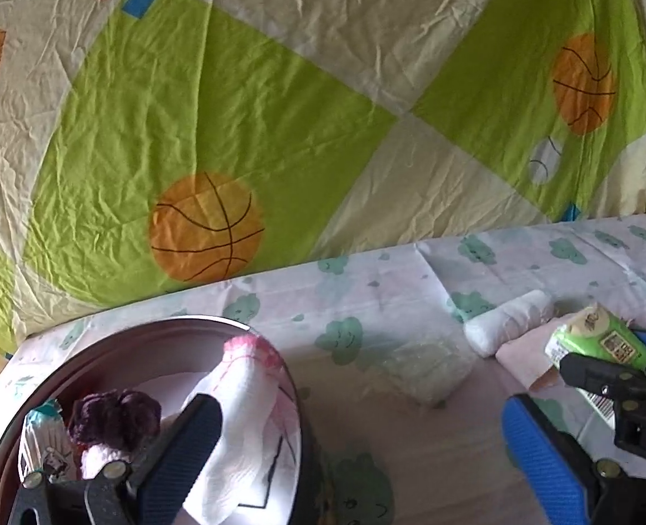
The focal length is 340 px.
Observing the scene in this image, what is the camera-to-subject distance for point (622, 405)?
8.4 cm

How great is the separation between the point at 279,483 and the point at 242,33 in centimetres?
38.9

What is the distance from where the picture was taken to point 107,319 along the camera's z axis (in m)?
0.428

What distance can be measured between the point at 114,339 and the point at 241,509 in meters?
0.184

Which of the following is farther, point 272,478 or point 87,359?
point 87,359

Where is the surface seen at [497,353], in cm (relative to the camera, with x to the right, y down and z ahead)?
(13.1, 6.7, 22.4)

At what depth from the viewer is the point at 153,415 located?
15.3 cm

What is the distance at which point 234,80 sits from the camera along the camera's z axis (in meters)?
0.311

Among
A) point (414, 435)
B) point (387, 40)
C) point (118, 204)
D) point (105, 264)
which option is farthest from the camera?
point (105, 264)

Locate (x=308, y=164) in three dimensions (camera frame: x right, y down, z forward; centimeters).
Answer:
(-1.8, -11.0, 36.8)

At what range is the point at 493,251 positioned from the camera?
0.384 metres

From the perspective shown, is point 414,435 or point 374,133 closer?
point 414,435

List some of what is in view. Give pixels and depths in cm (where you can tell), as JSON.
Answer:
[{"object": "round black bin", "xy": [310, 481], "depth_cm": 12.3}, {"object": "small printed packet", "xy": [40, 437]}]

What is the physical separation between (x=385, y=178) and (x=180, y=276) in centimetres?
28.8

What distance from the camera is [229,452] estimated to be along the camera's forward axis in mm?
131

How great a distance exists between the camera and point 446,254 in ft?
1.301

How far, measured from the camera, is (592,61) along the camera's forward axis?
310mm

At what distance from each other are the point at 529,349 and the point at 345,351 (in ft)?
0.492
